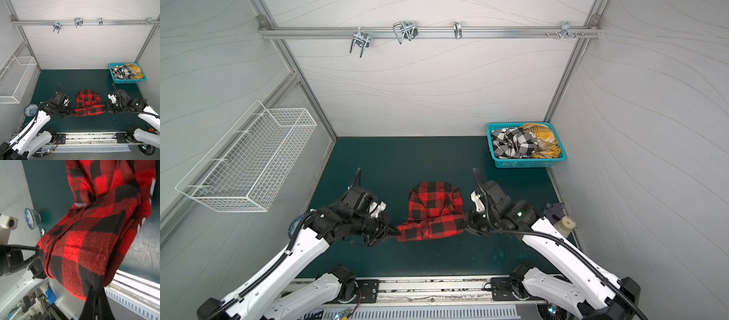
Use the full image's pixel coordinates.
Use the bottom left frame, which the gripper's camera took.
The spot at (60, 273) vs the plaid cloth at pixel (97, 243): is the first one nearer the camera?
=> Nope.
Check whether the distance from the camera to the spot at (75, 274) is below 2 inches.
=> Nope.
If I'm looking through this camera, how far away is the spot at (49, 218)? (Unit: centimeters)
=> It's about 52.3 centimeters away.
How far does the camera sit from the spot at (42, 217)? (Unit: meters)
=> Roughly 0.587 meters from the viewpoint.
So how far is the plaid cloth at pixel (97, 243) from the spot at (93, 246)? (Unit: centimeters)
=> I get 0.6 centimeters.
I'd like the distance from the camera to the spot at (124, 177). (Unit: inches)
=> It's roughly 6.6 inches from the lens.
